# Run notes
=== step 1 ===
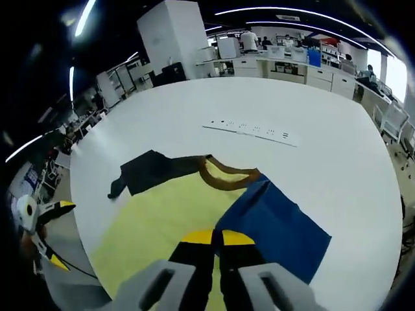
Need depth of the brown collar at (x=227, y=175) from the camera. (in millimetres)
The brown collar at (x=227, y=175) sits about 281 millimeters away.

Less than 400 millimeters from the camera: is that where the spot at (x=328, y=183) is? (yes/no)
yes

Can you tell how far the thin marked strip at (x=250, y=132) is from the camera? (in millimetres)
365 millimeters.

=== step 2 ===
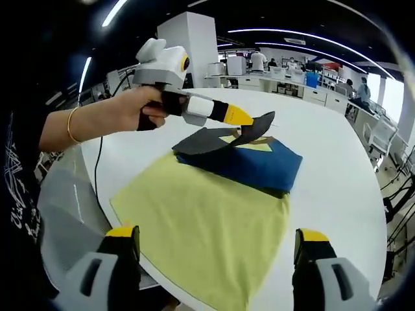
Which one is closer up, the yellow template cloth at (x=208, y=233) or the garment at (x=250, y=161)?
That would be the yellow template cloth.

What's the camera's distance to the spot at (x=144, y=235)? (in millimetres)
205 millimeters from the camera.

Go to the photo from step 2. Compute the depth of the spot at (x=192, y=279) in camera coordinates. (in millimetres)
Roughly 148 millimeters.

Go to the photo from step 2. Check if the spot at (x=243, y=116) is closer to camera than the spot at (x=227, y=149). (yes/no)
yes

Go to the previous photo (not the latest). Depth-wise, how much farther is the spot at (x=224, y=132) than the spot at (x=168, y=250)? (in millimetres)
It's 187 millimeters farther away.

